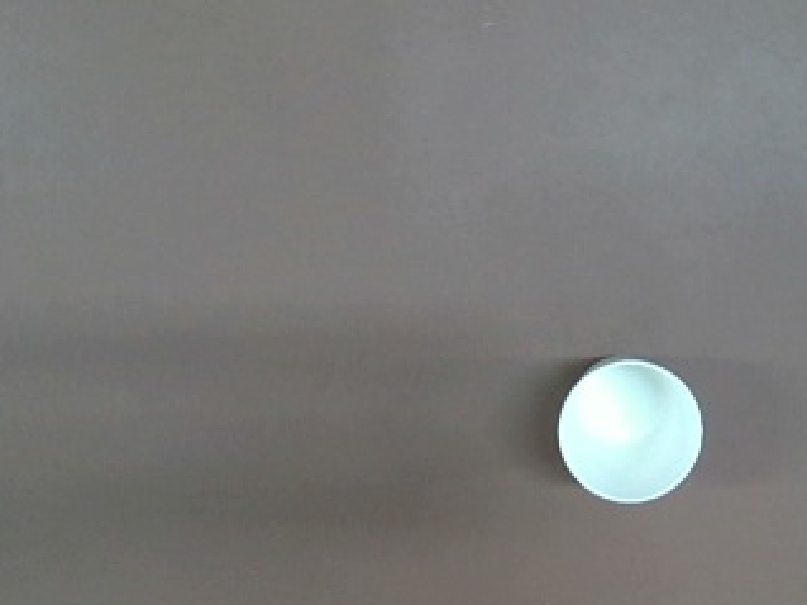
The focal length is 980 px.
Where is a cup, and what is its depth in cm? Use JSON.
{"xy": [628, 421], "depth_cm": 56.4}
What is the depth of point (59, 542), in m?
0.63
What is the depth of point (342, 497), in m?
0.61
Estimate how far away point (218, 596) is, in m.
0.63
